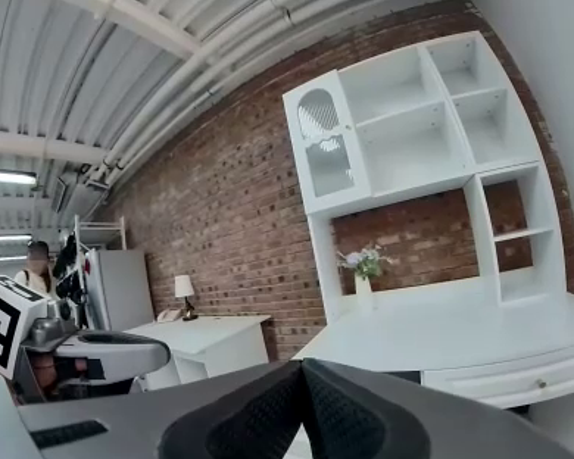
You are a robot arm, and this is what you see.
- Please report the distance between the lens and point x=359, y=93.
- Looks like 112.1 cm.
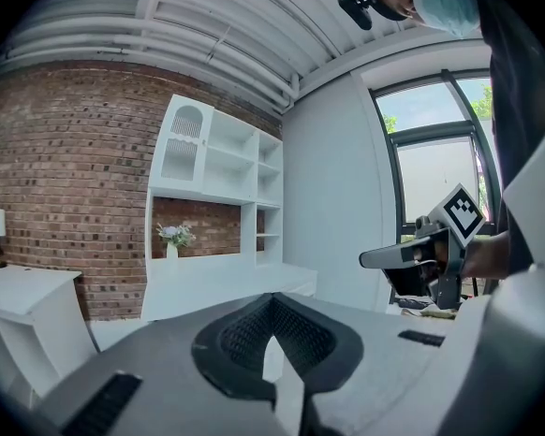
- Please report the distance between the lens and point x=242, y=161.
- Looks like 108.2 cm.
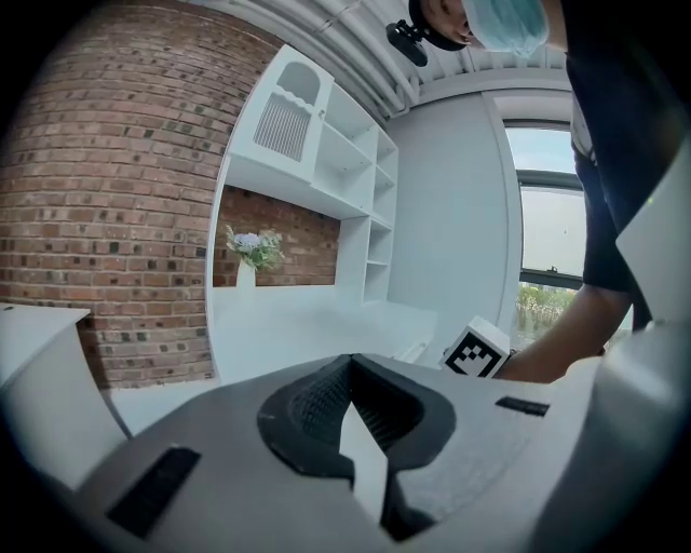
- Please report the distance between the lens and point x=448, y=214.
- Looks like 111.7 cm.
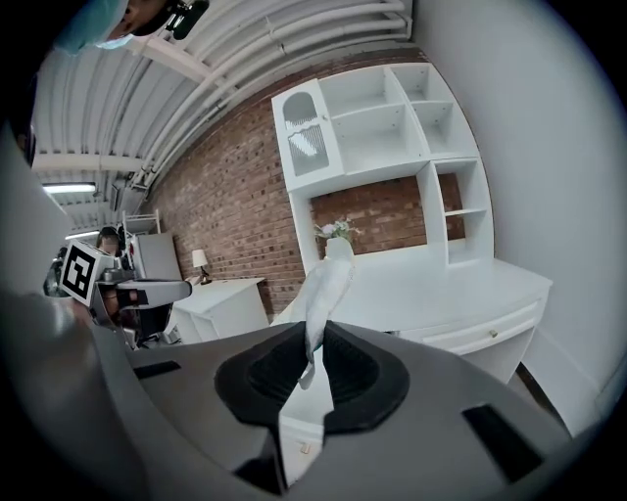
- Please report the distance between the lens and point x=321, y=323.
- Looks like 10.0 cm.
